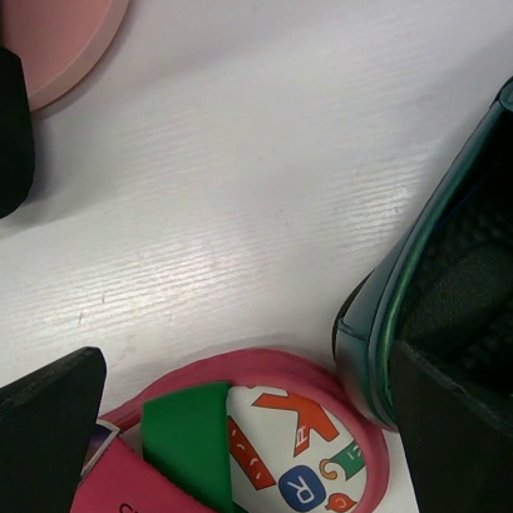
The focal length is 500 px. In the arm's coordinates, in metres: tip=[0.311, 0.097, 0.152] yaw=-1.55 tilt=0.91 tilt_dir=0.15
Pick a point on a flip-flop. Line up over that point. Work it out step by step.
Flip-flop: at (275, 467)
Where the gripper would land: (291, 332)
Gap right in the image: about -0.006 m
Gap up in the image: about -0.064 m
Image right, in the arm's axes = (cos(yaw), sin(yaw)) = (cos(-1.55), sin(-1.55)) = (0.021, -1.000)
Image up, in the arm's axes = (-sin(yaw), cos(yaw)) = (1.000, 0.021)
Move = gap right * image right + gap up * image up = -0.006 * (0.021, -1.000) + (-0.064) * (1.000, 0.021) = (-0.064, 0.005) m
Target = tip + move = (0.311, 0.097) + (-0.064, 0.005) = (0.247, 0.102) m
Length of the move = sqrt((-0.064)^2 + 0.005^2) = 0.064 m
Already lined up (within 0.02 m)? 0.064 >= 0.02, so no
